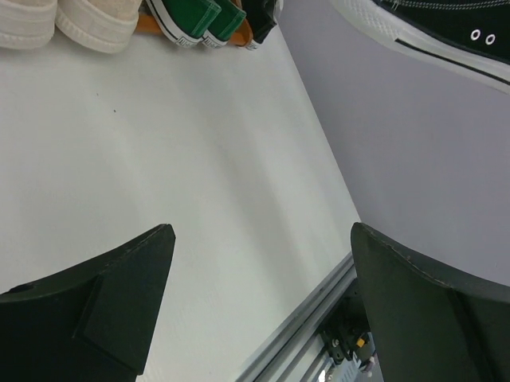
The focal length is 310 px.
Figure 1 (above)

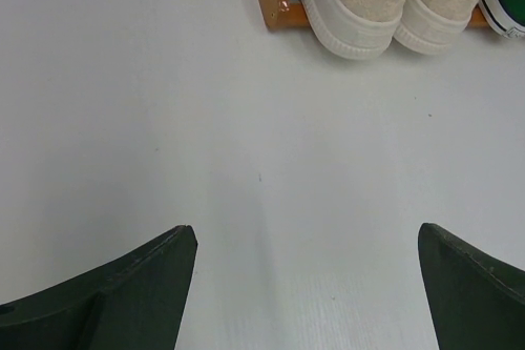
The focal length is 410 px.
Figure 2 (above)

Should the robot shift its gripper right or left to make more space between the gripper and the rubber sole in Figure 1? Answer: Left
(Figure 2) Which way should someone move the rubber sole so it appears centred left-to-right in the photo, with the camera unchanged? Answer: Left
